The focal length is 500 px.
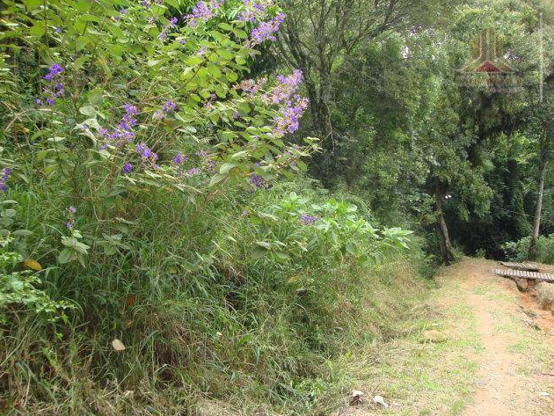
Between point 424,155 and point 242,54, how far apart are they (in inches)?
457

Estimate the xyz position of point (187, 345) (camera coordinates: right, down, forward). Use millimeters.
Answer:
(-585, 900, 3266)

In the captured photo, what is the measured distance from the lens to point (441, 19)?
35.7 feet

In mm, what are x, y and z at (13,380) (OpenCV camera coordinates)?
(-1290, 844, 2440)

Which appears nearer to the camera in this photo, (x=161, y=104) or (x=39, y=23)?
(x=39, y=23)

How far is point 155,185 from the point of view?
2.81 metres

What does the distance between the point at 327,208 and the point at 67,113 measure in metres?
2.81

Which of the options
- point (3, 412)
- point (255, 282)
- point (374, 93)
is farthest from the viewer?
point (374, 93)

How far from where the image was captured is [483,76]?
558 inches

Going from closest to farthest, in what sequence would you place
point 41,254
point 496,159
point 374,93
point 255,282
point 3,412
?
point 3,412, point 41,254, point 255,282, point 374,93, point 496,159

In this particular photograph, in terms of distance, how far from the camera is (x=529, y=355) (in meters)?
4.93

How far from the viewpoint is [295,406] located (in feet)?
11.8

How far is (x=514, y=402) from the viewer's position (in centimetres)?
373

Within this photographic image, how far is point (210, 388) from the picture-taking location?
3274 mm

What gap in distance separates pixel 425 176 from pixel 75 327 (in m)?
12.1

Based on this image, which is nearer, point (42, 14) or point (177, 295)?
point (42, 14)

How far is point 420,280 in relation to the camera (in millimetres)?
10728

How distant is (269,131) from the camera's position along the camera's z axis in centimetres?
316

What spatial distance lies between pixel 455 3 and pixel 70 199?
10521mm

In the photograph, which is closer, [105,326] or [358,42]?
[105,326]

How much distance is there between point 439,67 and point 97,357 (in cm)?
1100

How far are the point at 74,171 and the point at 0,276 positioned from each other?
781 millimetres

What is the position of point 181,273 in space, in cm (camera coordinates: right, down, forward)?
(-64, 44, 336)
